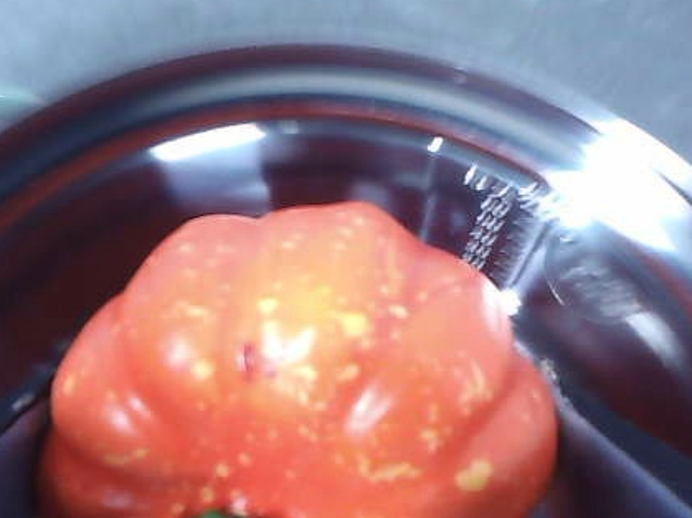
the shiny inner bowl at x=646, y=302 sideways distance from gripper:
Right: 0.088 metres.
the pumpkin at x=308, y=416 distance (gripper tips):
0.041 metres.
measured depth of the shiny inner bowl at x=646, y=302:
0.186 metres.
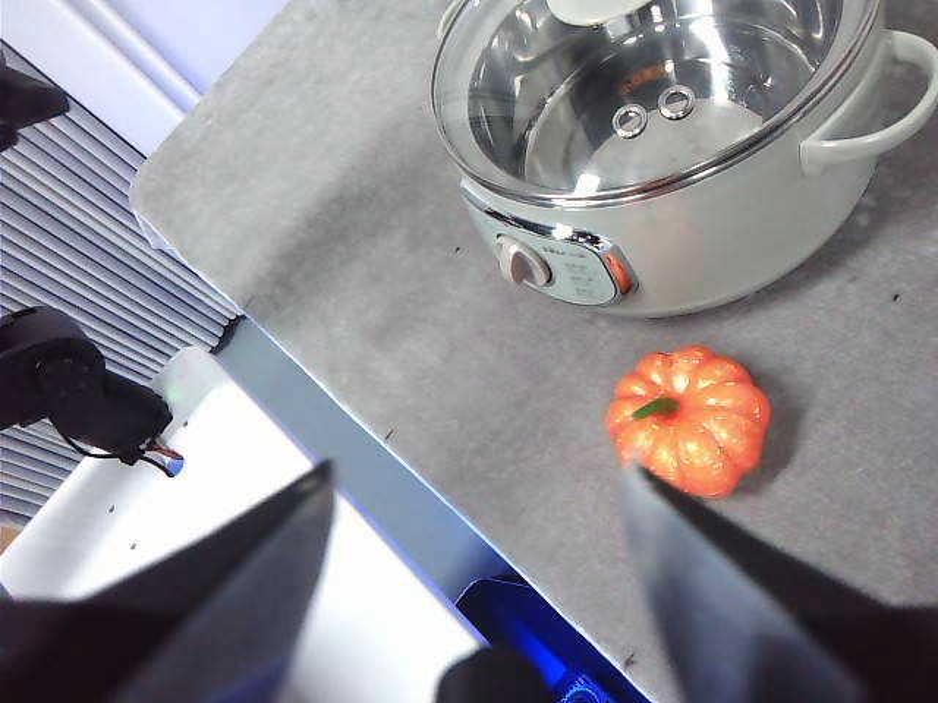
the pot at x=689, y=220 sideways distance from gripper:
Right: 0.101 metres.
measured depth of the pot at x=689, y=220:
0.317 metres.
